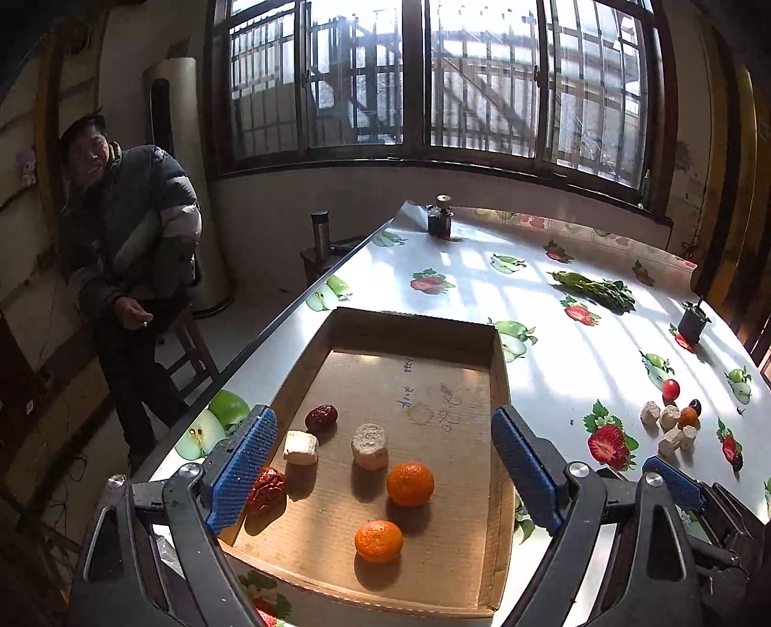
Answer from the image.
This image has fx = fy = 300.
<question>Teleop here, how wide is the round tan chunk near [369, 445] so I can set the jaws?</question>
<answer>about 1 in</answer>
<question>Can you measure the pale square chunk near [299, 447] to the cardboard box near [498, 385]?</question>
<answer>about 8 in</answer>
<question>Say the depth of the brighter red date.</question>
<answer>about 7 in</answer>
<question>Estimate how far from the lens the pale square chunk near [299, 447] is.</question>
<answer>about 8 in</answer>
